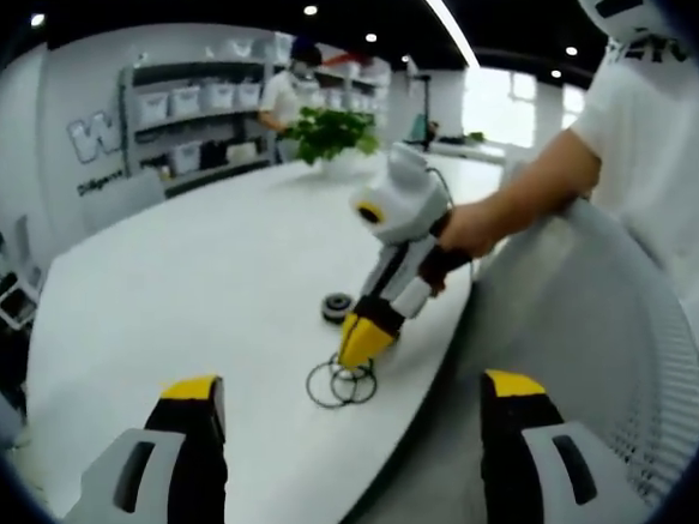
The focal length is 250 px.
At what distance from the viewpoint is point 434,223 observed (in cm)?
22.2

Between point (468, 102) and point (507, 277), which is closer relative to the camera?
point (507, 277)

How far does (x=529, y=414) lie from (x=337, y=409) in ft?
0.578

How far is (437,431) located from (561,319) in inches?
5.58

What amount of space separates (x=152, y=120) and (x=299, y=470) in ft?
7.577

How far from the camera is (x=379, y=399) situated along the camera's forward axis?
0.210 meters

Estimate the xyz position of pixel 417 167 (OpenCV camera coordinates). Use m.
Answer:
(0.056, -0.078, 0.196)

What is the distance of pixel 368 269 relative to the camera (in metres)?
0.403

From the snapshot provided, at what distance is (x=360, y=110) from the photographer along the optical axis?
344.5 cm

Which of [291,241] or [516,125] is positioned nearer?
[291,241]

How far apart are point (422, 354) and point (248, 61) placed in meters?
2.646

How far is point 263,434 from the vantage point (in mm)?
175

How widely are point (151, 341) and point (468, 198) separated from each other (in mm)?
883

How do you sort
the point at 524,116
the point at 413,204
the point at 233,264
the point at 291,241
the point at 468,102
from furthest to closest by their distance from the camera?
1. the point at 468,102
2. the point at 524,116
3. the point at 291,241
4. the point at 233,264
5. the point at 413,204

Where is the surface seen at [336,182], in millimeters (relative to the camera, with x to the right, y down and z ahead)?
(-48, -292, 913)

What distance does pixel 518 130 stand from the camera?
350.3 cm

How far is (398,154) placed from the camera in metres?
0.198

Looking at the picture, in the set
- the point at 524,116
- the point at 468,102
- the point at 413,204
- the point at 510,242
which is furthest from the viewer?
the point at 468,102

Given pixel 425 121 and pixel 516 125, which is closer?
pixel 425 121

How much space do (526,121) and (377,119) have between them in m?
2.849

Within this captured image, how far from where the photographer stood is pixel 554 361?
0.430 ft

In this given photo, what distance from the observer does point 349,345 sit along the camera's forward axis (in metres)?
0.205

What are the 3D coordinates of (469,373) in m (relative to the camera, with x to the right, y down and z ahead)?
(0.123, 0.115, 0.225)
